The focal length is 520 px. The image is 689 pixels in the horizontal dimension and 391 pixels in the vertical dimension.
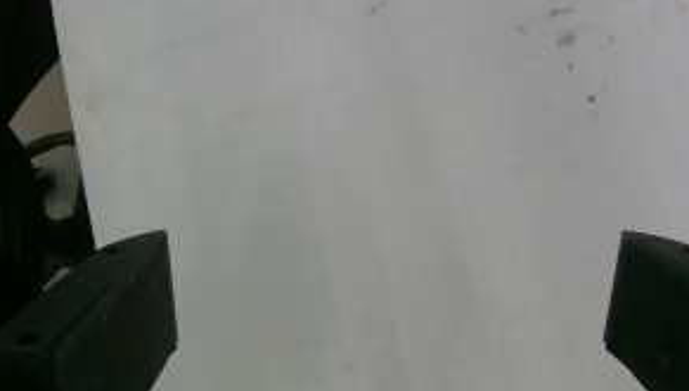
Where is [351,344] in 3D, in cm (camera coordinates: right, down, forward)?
(0.2, 5.3, 18.0)

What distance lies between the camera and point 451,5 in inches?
7.44

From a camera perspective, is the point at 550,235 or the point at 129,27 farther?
the point at 129,27

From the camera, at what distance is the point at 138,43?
0.199 meters

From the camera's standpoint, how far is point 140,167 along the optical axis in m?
0.194

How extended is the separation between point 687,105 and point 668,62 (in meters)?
0.016

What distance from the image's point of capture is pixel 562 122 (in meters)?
0.181

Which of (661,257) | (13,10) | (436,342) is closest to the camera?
(661,257)

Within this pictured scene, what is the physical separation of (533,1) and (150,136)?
0.485 feet

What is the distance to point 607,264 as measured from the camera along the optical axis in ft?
0.573

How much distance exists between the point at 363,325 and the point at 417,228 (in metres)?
0.039

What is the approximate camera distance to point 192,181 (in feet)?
0.627

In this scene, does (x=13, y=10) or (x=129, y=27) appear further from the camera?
(x=13, y=10)

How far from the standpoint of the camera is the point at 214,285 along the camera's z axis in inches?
7.35

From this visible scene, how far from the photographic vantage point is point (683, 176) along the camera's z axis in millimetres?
175

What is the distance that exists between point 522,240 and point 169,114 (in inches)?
5.37

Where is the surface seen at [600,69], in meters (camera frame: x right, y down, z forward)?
(0.089, -0.044, 0.182)

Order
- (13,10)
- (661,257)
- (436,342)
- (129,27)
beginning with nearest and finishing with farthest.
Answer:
(661,257) < (436,342) < (129,27) < (13,10)

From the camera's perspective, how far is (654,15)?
0.182 meters

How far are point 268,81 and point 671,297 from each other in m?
0.149

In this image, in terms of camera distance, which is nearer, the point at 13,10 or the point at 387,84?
the point at 387,84

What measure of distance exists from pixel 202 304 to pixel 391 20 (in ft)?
0.408

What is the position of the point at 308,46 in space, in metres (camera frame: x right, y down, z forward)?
(-0.013, -0.055, 0.192)
